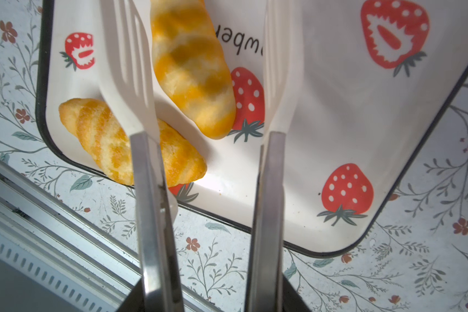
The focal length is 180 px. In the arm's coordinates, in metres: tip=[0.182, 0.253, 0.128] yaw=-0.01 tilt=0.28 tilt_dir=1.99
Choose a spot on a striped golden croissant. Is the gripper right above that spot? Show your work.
Striped golden croissant: pixel (88, 120)
Spot straight below the gripper: (223, 186)
Error right in the image ≈ -0.113 m
Error up in the image ≈ 0.067 m
Image right, in the arm's axes = (cos(yaw), sin(yaw)) = (cos(-0.01), sin(-0.01)) = (1.000, -0.010)
Image up, in the arm's axes = (-sin(yaw), cos(yaw)) = (0.010, 1.000)
Move = error right × image right + error up × image up = -0.113 × (1.000, -0.010) + 0.067 × (0.010, 1.000) = (-0.112, 0.068) m
New position = tip + move = (0.182, 0.253) + (-0.112, 0.068) = (0.070, 0.321) m
Length of the move = √((-0.112)² + 0.068²) = 0.131 m
Lined up (within 0.02 m)? 0.131 ≥ 0.02, so no
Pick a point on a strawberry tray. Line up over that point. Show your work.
Strawberry tray: pixel (386, 66)
Spot straight below the gripper: (223, 186)
Error right in the image ≈ 0.141 m
Error up in the image ≈ 0.109 m
Image right, in the arm's axes = (cos(yaw), sin(yaw)) = (cos(-0.01), sin(-0.01)) = (1.000, -0.010)
Image up, in the arm's axes = (-sin(yaw), cos(yaw)) = (0.010, 1.000)
Move = error right × image right + error up × image up = 0.141 × (1.000, -0.010) + 0.109 × (0.010, 1.000) = (0.142, 0.108) m
New position = tip + move = (0.182, 0.253) + (0.142, 0.108) = (0.324, 0.361) m
Length of the move = √(0.142² + 0.108²) = 0.178 m
Lined up to begin with (within 0.02 m)? 0.178 ≥ 0.02, so no
